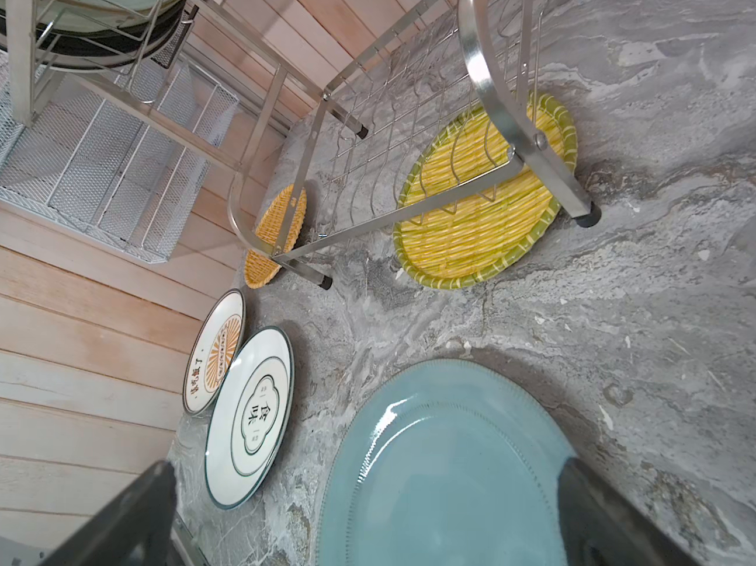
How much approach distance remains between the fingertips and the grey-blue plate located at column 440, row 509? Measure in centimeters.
10 centimeters.

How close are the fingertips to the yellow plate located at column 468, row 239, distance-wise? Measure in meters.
0.26 meters.

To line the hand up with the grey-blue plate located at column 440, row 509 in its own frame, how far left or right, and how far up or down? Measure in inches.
2 inches to the right; 7 inches down.

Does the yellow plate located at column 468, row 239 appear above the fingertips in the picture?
Yes.

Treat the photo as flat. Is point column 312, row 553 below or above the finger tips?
Below.

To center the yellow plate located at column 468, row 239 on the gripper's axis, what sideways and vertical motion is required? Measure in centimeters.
9 centimeters to the right; 5 centimeters down.

